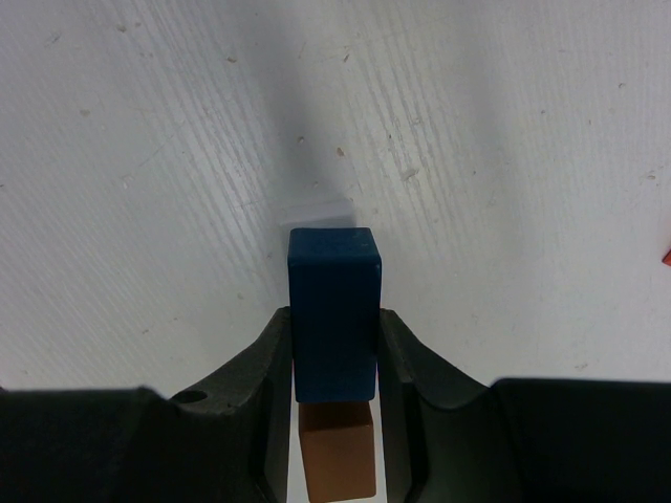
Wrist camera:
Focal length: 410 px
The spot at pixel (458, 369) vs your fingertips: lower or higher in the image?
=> lower
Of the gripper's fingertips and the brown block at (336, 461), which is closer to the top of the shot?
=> the gripper's fingertips
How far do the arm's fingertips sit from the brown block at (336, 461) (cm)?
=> 6.2 centimeters
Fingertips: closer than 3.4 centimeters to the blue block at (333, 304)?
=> yes
